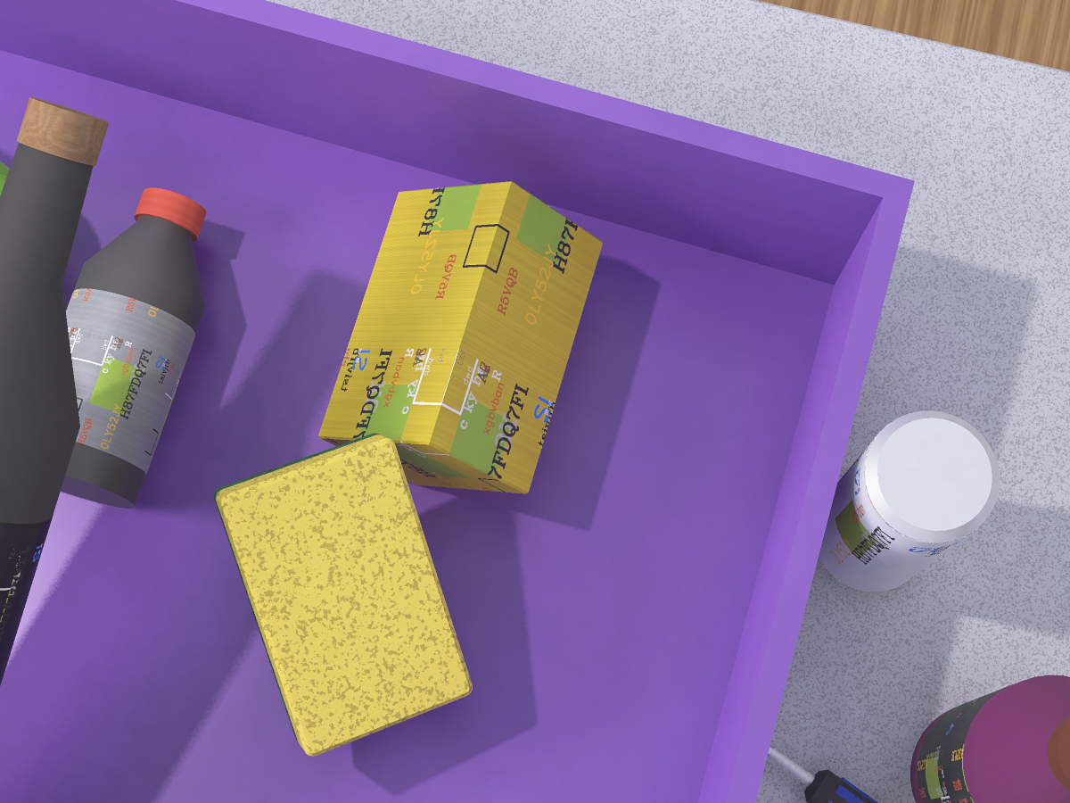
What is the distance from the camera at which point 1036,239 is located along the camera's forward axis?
0.903 m

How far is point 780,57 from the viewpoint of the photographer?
0.924 m

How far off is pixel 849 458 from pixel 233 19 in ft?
1.116

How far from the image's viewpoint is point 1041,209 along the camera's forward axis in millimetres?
906

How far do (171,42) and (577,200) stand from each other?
0.198m

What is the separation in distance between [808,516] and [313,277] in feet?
0.906

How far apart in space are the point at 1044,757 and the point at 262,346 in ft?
1.300

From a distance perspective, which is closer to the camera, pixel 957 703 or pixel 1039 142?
pixel 957 703

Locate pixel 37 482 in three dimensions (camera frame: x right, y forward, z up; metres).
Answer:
(-0.185, 0.704, -0.030)

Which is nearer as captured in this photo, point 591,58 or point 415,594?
point 415,594

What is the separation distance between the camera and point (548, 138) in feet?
2.695

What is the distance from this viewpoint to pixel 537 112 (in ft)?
2.618

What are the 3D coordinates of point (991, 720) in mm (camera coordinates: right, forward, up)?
(176, 727, -123)

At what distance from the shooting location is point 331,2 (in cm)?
92.6

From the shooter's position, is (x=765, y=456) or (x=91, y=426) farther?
(x=765, y=456)

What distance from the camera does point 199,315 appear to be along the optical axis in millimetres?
851

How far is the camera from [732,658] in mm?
847
